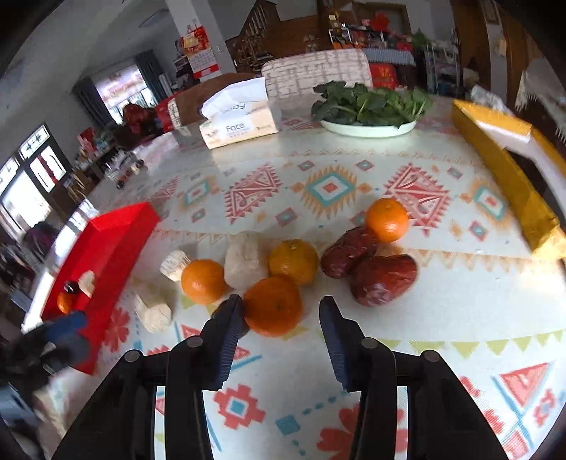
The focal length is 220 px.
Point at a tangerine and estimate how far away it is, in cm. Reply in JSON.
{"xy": [272, 302], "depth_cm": 11.6}
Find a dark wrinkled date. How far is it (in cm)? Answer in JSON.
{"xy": [378, 280], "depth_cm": 11.4}
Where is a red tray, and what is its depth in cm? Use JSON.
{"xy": [109, 246], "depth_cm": 27.7}
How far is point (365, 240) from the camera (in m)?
0.134
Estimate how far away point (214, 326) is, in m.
0.089
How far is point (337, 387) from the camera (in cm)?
10.4
